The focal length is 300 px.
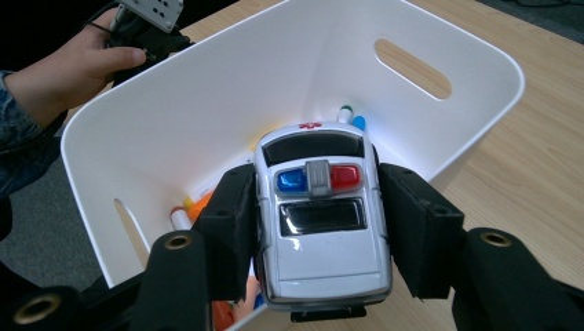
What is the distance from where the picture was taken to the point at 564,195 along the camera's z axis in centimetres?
28.7

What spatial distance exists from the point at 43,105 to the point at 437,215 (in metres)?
0.378

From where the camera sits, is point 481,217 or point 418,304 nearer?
point 418,304

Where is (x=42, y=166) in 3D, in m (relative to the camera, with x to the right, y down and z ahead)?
(-0.291, 0.001, 0.346)

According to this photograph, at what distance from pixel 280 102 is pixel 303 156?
0.231m

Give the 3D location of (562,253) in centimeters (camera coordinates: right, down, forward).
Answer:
(23.7, 7.7, 26.0)

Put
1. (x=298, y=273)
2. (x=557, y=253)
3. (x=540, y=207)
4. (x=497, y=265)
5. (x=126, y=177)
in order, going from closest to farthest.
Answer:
(x=497, y=265)
(x=298, y=273)
(x=126, y=177)
(x=557, y=253)
(x=540, y=207)

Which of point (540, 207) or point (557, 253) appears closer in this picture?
point (557, 253)

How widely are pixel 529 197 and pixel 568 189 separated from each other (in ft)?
0.129

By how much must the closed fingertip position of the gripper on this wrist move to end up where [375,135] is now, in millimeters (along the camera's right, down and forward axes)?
(82, -39, 212)

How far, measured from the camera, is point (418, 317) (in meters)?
0.244

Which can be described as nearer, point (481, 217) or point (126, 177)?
point (126, 177)

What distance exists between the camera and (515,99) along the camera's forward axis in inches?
6.54

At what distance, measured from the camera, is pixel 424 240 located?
72 mm

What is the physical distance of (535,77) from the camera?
0.368 m

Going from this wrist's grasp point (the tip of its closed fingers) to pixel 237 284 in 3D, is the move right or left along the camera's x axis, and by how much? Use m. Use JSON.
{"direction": "left", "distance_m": 0.022}

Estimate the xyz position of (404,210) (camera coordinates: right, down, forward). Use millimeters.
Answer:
(31, 12, 83)

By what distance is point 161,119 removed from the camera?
0.242 meters

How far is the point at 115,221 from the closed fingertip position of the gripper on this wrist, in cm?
14.2

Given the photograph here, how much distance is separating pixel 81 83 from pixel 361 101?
0.292m

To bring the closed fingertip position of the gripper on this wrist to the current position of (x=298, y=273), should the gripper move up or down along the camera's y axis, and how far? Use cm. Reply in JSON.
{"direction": "down", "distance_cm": 2.2}

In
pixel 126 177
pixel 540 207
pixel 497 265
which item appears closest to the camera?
pixel 497 265

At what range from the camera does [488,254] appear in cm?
6.2

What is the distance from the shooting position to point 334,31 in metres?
0.285

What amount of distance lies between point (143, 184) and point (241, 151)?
0.105 m

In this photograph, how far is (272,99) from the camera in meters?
0.307

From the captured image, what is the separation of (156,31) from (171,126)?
135 millimetres
